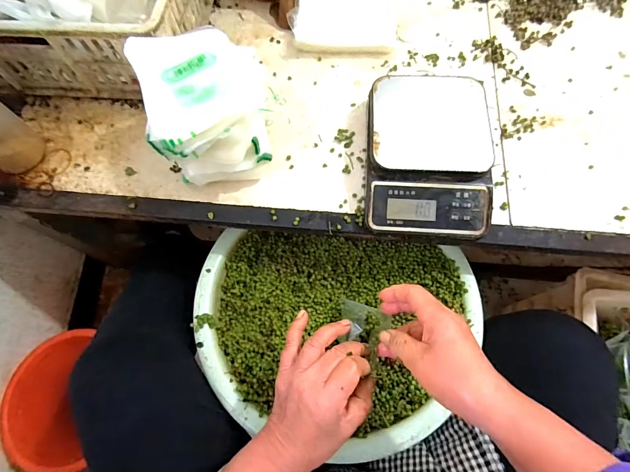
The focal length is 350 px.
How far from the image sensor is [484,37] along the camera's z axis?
1.810ft

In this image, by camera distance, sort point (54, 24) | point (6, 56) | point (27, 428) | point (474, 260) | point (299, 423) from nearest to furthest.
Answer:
point (299, 423)
point (54, 24)
point (6, 56)
point (27, 428)
point (474, 260)

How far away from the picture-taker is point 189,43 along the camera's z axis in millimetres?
403

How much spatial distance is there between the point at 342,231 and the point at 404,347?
0.18 m

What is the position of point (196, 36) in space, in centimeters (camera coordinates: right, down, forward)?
(-14.0, -23.5, 40.8)

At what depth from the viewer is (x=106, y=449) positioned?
36.8 cm

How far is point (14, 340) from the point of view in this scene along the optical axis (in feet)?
2.15

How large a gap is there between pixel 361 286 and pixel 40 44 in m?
0.53

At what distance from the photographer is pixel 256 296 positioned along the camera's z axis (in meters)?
0.49

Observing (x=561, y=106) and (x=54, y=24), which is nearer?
(x=54, y=24)

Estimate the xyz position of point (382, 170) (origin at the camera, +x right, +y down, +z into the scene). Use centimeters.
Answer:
(8.3, -8.1, 42.8)

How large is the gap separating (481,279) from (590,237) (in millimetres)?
458

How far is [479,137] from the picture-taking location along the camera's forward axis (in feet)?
1.41

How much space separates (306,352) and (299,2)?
530mm

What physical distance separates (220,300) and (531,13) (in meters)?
0.67

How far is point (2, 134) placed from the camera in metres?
0.44

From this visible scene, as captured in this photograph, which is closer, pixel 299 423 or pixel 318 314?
pixel 299 423

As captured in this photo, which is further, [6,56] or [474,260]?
[474,260]

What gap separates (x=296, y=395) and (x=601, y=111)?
0.57 metres

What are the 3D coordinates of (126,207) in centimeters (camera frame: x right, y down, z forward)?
(-25.2, -3.8, 46.3)

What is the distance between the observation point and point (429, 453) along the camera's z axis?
413 millimetres

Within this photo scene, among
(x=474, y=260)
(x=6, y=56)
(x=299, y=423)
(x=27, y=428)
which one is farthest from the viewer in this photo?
(x=474, y=260)

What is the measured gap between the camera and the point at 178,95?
1.248 ft
